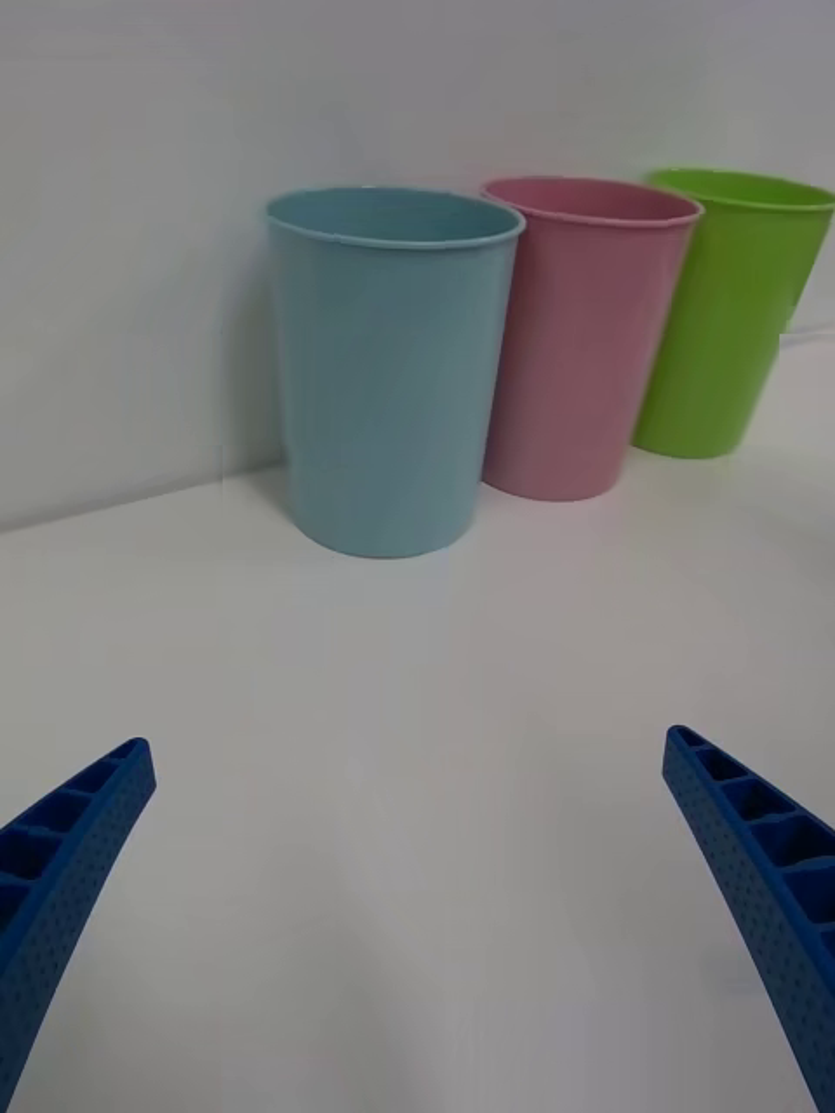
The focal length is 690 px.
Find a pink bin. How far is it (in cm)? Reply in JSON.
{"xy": [592, 287], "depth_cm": 46.4}
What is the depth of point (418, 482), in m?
0.46
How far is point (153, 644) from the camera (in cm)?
42.7
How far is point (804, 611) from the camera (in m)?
0.47
